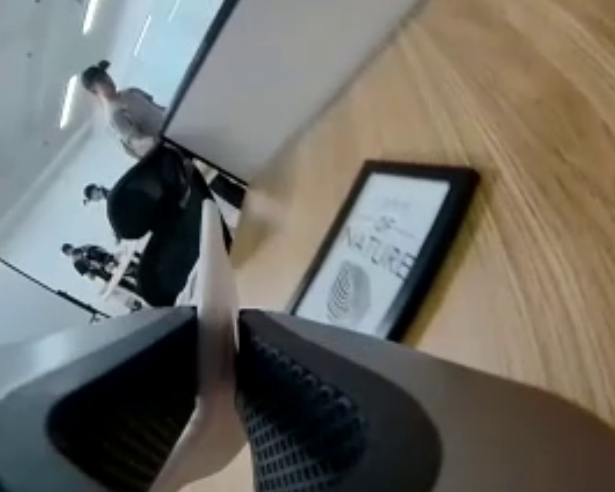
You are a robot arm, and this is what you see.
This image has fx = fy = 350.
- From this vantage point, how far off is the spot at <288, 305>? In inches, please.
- It's about 16.0 in away.
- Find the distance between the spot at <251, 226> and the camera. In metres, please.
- Its depth is about 0.673 m.
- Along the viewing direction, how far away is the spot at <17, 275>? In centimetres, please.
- 206.4 cm or so.
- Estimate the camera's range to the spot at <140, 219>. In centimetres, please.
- Close to 74.8 cm.
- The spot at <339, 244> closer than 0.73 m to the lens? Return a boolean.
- True
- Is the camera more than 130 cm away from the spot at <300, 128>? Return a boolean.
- False
